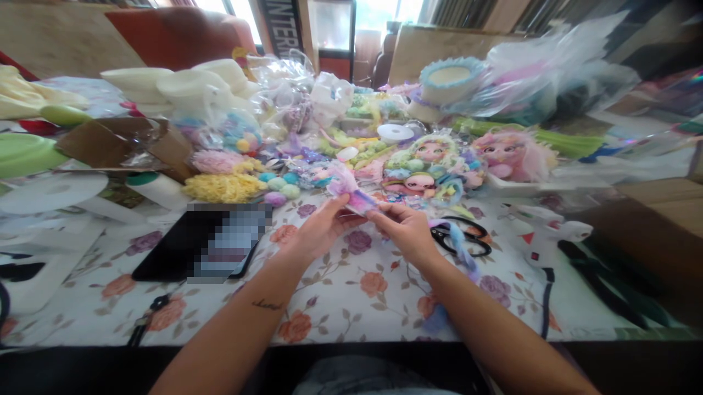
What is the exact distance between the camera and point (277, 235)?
11.54 inches

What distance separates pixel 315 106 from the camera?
42.2cm

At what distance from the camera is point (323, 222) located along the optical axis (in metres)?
0.224

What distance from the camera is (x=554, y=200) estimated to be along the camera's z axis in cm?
37.8

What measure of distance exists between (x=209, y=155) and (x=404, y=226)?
1.154 feet

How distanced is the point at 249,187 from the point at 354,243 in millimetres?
236

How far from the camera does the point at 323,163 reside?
1.283ft

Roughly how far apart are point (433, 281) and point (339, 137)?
1.418ft

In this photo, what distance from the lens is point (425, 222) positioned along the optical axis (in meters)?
0.232

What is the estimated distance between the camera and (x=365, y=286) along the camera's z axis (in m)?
0.250

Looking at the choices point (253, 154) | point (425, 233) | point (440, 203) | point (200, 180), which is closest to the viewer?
point (425, 233)

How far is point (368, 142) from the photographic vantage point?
40.9cm

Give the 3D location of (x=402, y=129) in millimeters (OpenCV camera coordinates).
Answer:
(118, -231, 429)

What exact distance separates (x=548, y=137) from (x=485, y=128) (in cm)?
12.7

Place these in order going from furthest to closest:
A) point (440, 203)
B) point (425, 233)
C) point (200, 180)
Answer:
point (440, 203) > point (200, 180) > point (425, 233)

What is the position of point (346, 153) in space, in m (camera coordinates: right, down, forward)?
(-0.021, -0.142, 0.407)

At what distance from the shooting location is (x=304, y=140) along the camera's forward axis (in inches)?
17.42

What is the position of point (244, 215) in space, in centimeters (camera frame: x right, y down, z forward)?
(-23.7, 4.9, 36.9)

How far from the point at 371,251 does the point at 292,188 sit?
21.8 cm

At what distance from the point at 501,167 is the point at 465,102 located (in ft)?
0.743

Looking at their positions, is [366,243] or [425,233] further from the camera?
[366,243]

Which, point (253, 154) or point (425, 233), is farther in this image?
point (253, 154)

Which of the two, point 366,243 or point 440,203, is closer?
point 366,243
